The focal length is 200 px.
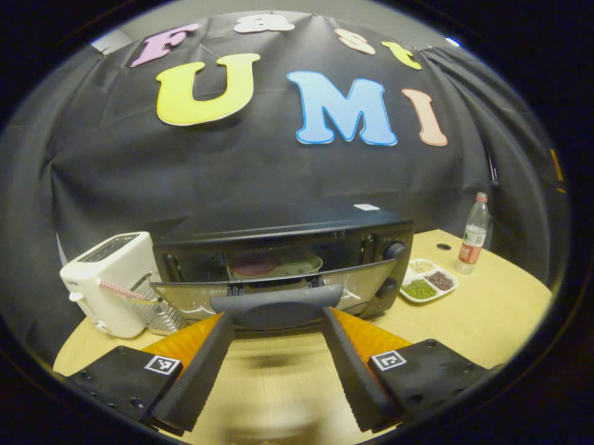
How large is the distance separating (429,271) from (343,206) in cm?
30.2

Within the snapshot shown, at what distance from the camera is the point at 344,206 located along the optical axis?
1.089ft

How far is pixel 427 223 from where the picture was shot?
673 millimetres

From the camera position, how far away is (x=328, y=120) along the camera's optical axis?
52.0 cm

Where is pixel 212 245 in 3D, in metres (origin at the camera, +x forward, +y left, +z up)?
(0.209, 0.096, -0.029)

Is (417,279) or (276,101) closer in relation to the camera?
(417,279)

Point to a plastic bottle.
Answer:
(473,235)

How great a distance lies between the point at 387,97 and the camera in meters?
0.544

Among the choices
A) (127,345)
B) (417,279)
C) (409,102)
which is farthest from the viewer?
(409,102)

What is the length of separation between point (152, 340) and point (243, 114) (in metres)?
0.647

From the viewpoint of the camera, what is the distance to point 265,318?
141 mm

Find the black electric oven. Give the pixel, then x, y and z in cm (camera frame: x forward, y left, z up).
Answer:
(283,232), at (22.3, 1.5, -1.2)

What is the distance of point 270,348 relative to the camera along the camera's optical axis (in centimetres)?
24.6

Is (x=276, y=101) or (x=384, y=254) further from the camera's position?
(x=276, y=101)

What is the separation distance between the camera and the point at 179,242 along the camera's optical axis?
7.99 inches

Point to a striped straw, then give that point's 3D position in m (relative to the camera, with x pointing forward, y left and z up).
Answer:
(119,288), at (0.199, 0.273, -0.120)

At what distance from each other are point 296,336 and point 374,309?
0.137m

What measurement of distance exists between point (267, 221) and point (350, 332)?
0.197 m

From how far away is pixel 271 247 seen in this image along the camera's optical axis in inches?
8.73

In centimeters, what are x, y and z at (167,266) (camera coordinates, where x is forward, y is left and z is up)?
(21.0, 16.5, -6.5)
